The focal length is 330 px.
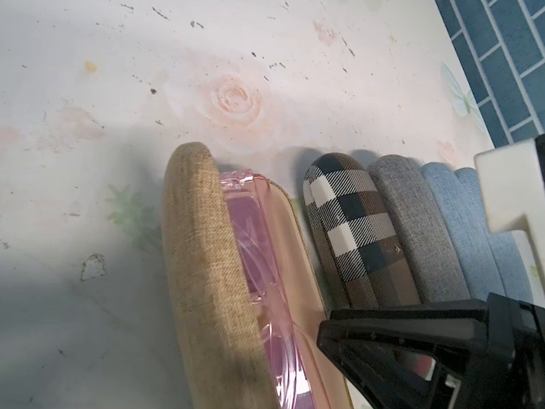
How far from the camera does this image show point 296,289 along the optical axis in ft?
0.593

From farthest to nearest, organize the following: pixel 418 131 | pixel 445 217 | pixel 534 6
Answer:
pixel 534 6
pixel 418 131
pixel 445 217

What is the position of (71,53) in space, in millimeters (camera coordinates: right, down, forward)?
(-106, -75, 198)

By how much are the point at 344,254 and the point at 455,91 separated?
38.9 cm

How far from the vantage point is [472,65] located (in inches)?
22.22

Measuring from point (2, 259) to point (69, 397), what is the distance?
6.0cm

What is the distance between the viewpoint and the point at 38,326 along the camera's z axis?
146 millimetres

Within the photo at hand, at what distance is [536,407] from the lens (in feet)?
0.311

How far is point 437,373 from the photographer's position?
0.123 meters

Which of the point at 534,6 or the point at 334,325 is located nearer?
the point at 334,325

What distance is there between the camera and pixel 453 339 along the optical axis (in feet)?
0.392

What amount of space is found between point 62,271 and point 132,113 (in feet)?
0.293

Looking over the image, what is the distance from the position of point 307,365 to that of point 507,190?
0.363ft

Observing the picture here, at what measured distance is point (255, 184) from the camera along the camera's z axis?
0.197 metres

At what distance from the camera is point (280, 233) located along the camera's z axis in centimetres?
19.2

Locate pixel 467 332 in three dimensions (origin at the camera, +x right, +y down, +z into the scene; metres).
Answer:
(0.076, 0.047, 0.120)

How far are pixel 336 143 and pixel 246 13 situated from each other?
0.122 meters

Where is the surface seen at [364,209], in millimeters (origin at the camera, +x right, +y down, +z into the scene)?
(63, 5, 221)

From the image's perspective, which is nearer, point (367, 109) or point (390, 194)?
point (390, 194)

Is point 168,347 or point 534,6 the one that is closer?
point 168,347

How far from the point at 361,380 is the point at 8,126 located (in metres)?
0.199

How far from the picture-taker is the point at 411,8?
1.579ft

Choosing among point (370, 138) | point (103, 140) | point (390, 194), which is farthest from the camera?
point (370, 138)
